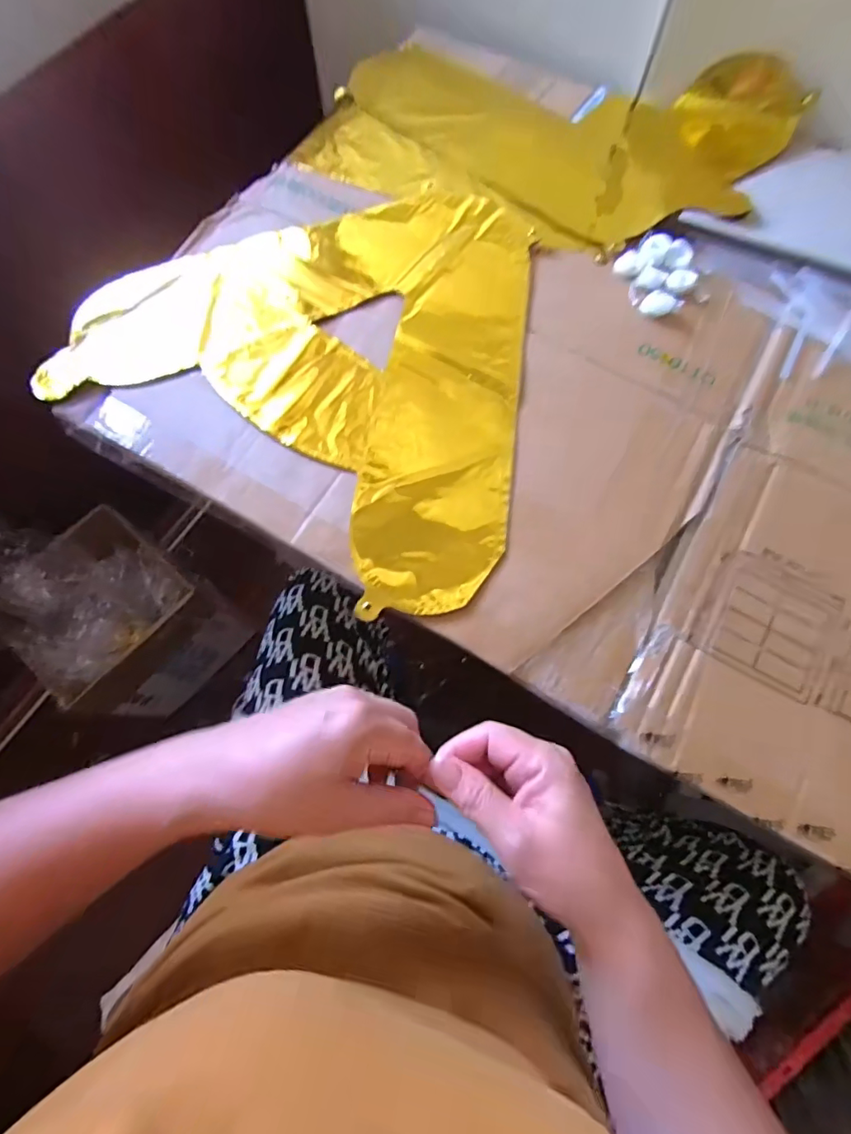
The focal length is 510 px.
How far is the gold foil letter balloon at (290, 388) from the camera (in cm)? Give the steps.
Endpoints: (31, 388), (520, 388)
Physical span ≈ 39.3 cm
Span in pixels = 520 - 31 = 489 px
Distance = focal length × physical span / span in pixels = 510 × 39.3 / 489 = 41.0 cm
